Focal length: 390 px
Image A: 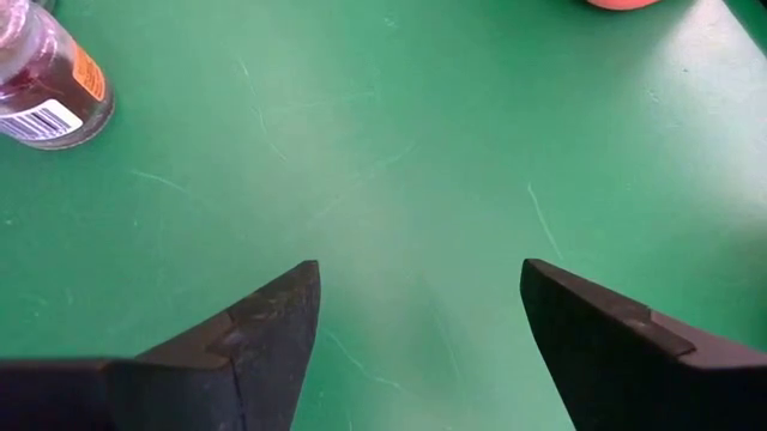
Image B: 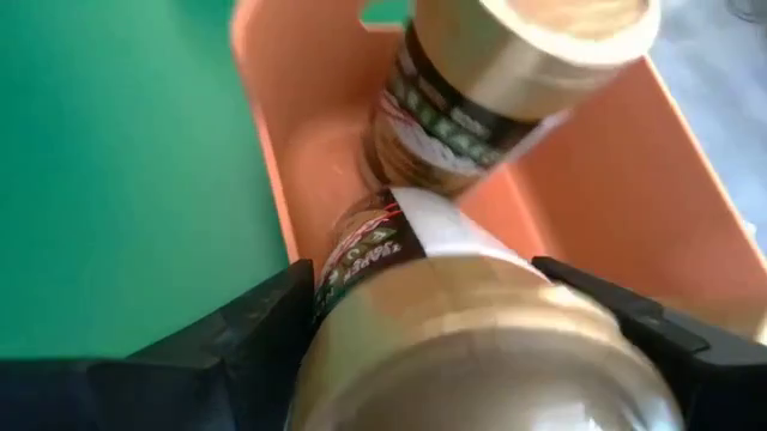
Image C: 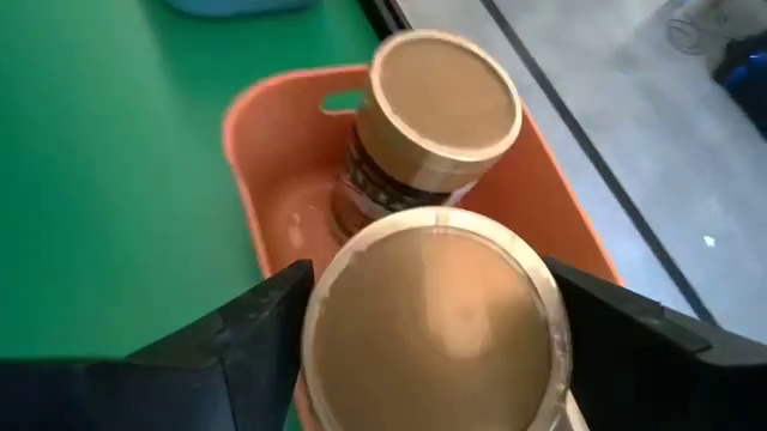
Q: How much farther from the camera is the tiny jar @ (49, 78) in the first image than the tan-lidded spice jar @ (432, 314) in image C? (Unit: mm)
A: 45mm
